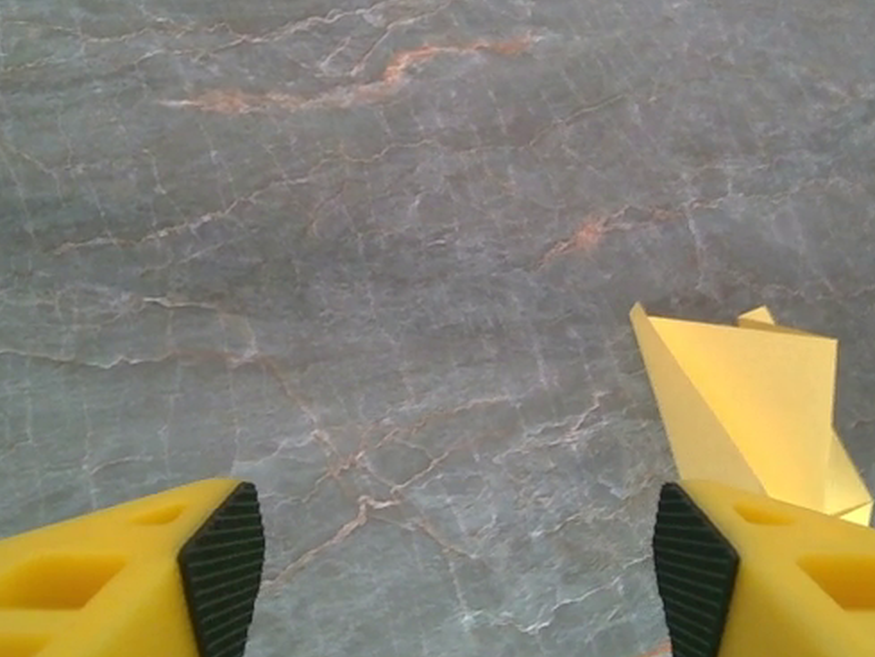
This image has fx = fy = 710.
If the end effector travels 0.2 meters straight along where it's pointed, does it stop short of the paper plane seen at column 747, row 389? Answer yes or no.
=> no
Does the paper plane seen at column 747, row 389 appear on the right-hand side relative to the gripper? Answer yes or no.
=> yes
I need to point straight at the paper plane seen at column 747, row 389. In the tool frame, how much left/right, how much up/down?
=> right by 0.117 meters / down by 0.102 meters
